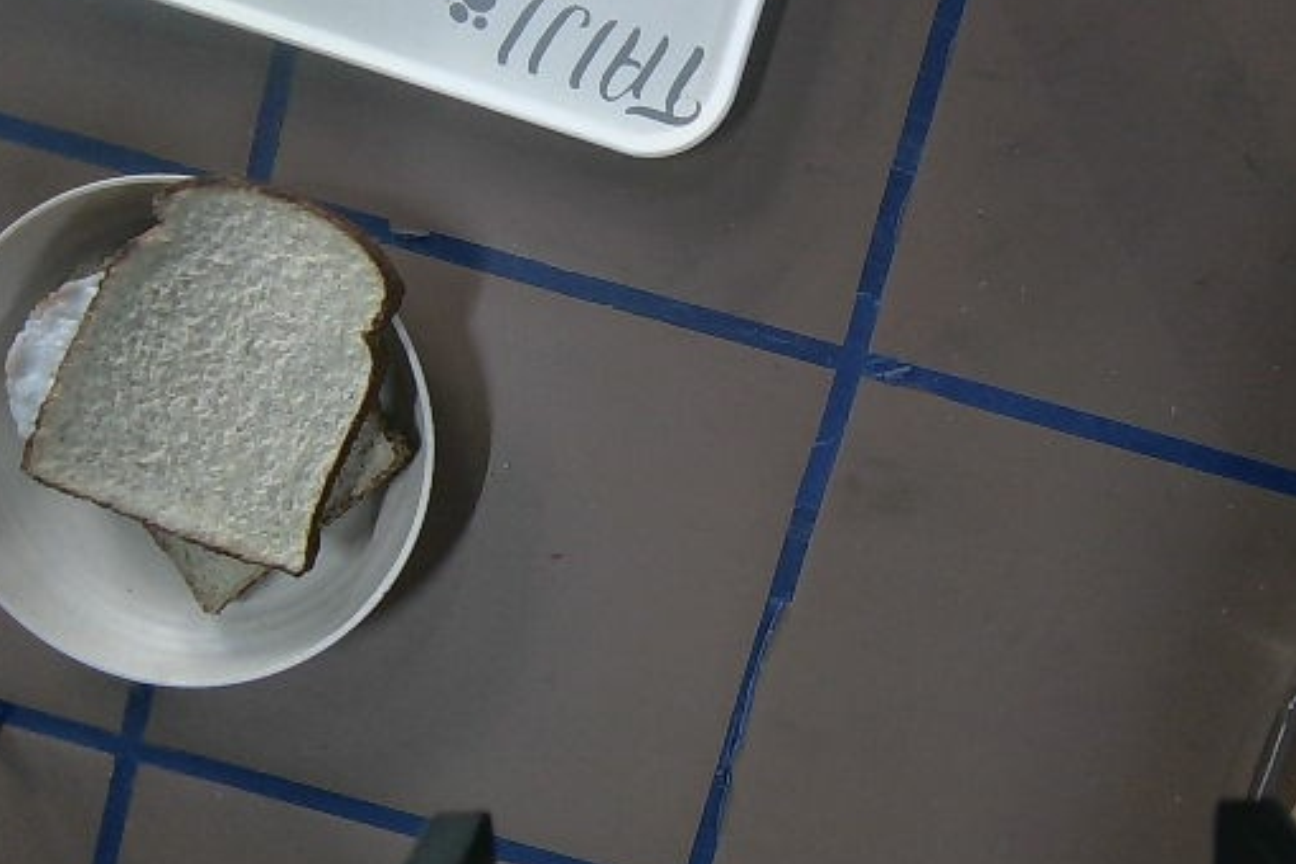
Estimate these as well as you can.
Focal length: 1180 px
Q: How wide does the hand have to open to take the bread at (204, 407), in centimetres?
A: Probably around 10.4 cm.
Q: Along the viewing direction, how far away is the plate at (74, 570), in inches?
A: I'd estimate 18.9 in.
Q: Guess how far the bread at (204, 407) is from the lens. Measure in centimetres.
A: It's 43.6 cm away.
